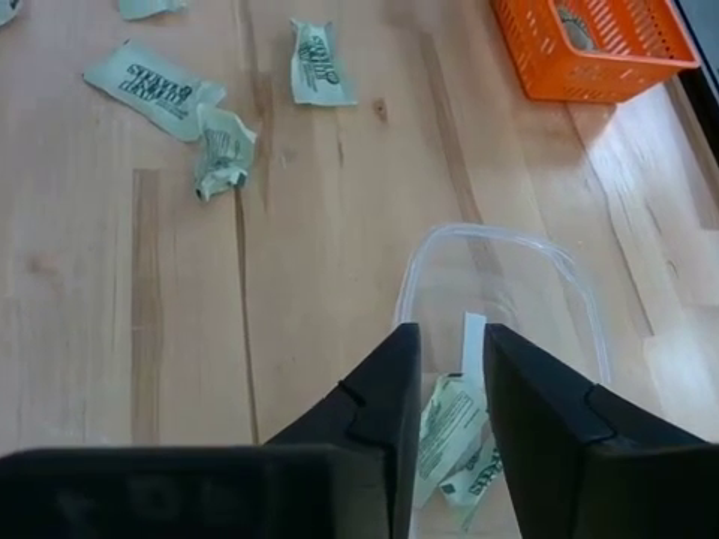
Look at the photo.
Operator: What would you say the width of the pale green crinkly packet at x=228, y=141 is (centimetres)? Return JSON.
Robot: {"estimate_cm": 2.7}
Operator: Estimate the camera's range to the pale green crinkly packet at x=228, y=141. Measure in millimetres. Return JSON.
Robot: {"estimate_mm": 231}
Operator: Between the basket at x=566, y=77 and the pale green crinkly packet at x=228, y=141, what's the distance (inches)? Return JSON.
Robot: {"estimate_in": 8.2}
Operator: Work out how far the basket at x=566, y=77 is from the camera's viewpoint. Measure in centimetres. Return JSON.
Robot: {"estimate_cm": 30.8}
